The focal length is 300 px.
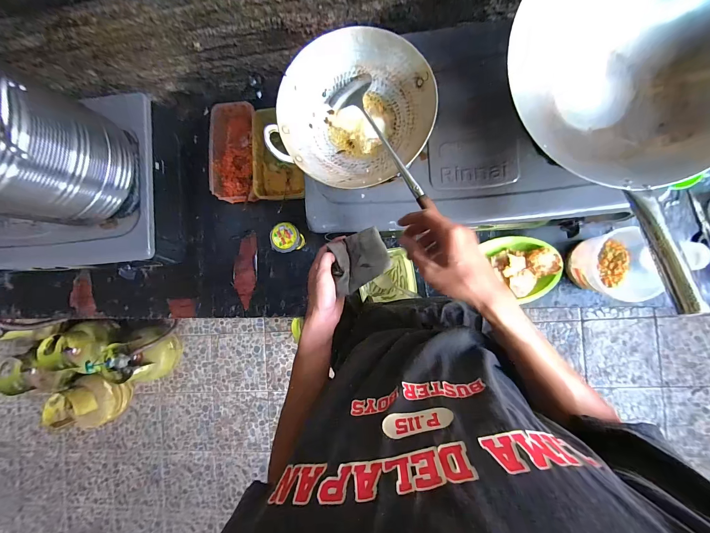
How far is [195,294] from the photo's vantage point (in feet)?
2.912

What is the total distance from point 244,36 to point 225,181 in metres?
0.348

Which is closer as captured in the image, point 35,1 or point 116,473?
point 35,1

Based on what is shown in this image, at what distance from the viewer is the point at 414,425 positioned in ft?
0.830

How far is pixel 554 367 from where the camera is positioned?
0.350m

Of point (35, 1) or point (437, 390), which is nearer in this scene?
point (437, 390)

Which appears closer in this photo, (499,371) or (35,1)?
(499,371)

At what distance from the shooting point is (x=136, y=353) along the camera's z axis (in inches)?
52.85

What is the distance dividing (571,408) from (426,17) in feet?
2.682

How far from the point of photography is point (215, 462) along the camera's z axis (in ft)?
5.072

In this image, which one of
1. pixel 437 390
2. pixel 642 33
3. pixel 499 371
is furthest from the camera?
pixel 642 33

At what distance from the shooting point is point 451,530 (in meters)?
0.171

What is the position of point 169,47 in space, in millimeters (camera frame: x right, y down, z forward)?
(-459, -544, 745)

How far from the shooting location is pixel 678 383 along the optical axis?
127.2 cm

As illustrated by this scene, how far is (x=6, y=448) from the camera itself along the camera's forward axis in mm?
1701

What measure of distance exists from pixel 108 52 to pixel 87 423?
181.4 centimetres

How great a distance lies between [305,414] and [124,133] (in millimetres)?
746

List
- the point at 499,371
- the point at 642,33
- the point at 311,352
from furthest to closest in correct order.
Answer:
1. the point at 642,33
2. the point at 311,352
3. the point at 499,371

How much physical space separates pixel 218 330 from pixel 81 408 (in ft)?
2.261

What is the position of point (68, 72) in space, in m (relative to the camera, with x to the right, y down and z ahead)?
(-0.789, -0.533, 0.827)

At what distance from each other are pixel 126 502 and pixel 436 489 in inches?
88.65

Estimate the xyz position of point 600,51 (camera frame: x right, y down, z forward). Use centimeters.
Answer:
(45.0, -39.3, 55.0)

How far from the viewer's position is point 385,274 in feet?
2.600
